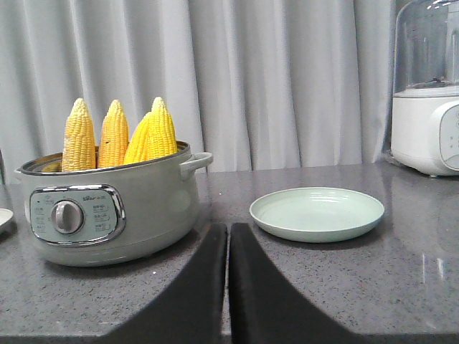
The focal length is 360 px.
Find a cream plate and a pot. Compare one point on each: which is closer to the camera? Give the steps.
Cream plate: at (302, 214), depth ≈ 57.2 cm
Pot: at (110, 215), depth ≈ 42.4 cm
Depths: 42.4 < 57.2
Closer to the camera: pot
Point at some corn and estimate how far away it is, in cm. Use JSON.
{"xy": [79, 153], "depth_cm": 55.7}
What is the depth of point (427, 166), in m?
0.72
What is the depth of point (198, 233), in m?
0.55
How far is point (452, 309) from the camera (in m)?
0.33
